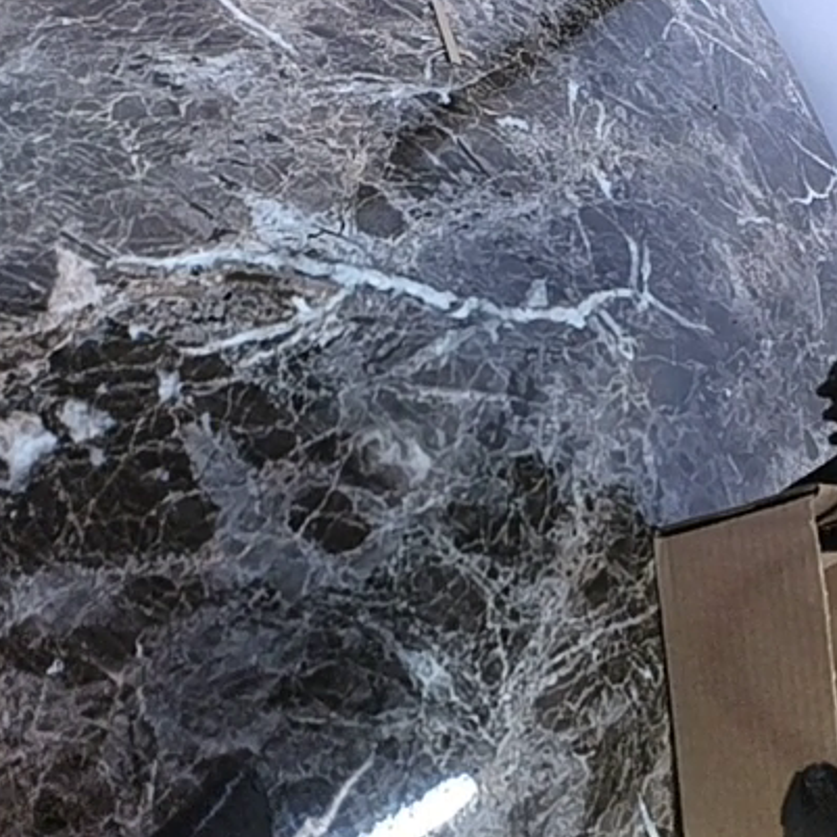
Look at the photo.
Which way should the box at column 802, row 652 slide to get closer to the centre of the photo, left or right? Left
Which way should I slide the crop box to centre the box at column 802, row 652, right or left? Right
